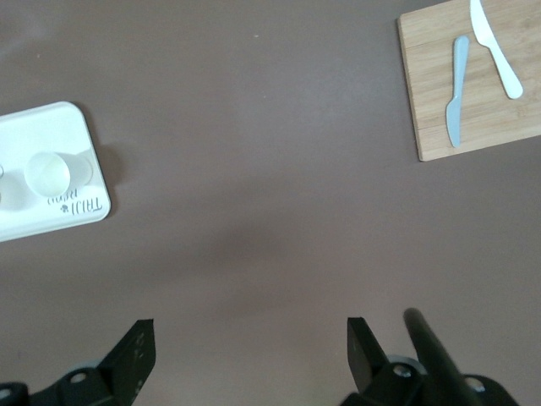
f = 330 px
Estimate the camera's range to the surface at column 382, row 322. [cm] 63.6 cm
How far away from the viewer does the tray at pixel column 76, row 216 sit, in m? 0.621 m
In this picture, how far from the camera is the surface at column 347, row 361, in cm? 65.6 cm
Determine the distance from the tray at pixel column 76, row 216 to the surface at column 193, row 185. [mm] 237 mm
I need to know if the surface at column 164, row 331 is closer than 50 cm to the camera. No
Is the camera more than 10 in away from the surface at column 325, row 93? Yes
